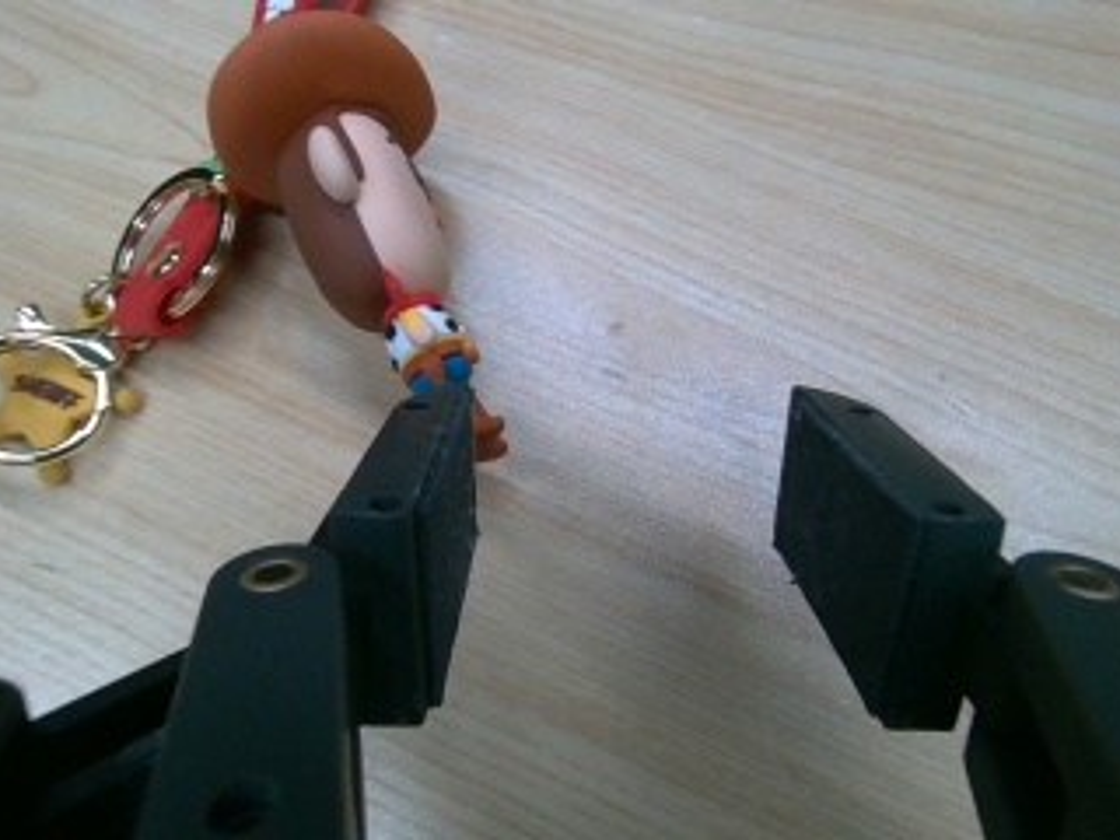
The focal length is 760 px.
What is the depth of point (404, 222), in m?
0.118
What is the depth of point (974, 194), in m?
0.148
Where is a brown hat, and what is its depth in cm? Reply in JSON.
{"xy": [316, 61], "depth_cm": 11.8}
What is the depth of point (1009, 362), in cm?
13.4
